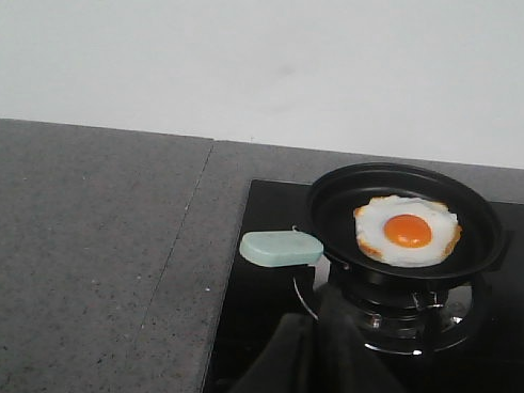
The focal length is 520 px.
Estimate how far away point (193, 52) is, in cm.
63.5
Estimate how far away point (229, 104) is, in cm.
67.5
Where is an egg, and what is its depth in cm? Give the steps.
Pixel: (402, 232)
Opposite edges: (355, 231), (461, 231)
Size in pixels = 461 - 355 = 106 px
Actual size ≈ 9.3 cm
Distance from the camera = focal length × actual size / size in pixels = 520 × 9.3 / 106 = 45.6 cm
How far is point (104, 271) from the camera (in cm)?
47.2
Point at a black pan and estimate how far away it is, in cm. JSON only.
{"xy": [348, 187], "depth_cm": 48.5}
